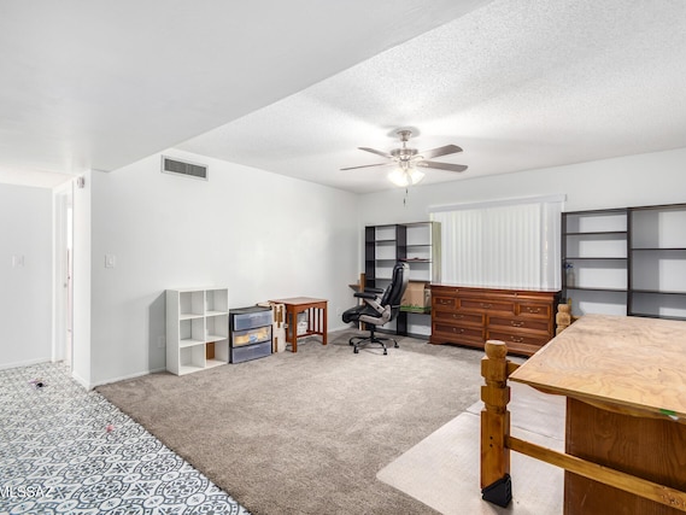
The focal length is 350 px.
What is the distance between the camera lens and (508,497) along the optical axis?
1800 mm

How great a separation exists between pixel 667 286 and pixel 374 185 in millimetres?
3926

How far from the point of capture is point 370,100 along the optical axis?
2.71 metres

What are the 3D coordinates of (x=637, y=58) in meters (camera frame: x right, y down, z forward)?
(1.76, -1.19, 2.15)

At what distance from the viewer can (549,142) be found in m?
3.74

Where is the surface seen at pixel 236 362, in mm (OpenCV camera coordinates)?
(-1265, 1249, 4163)

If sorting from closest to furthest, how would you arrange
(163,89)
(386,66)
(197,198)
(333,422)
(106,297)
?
(163,89) → (386,66) → (333,422) → (106,297) → (197,198)

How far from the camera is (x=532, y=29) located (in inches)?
73.8

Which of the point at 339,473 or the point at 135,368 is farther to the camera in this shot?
the point at 135,368

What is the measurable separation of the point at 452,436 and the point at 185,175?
12.4 ft

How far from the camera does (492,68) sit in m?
2.25

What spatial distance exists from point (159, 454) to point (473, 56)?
315 centimetres

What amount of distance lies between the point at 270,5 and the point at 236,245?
12.3 ft

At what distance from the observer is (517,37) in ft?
6.39

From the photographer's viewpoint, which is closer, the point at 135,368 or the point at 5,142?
the point at 5,142

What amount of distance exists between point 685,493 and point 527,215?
13.5 feet

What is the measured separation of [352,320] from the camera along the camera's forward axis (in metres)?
4.95

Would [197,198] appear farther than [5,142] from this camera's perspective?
Yes

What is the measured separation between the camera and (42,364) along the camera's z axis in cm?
405

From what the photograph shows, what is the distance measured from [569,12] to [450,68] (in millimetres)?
664

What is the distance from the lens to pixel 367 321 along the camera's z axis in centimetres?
484

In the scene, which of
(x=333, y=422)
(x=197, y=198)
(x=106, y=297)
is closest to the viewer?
(x=333, y=422)

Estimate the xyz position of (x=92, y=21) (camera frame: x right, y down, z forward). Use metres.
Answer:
(-0.89, -0.84, 1.23)
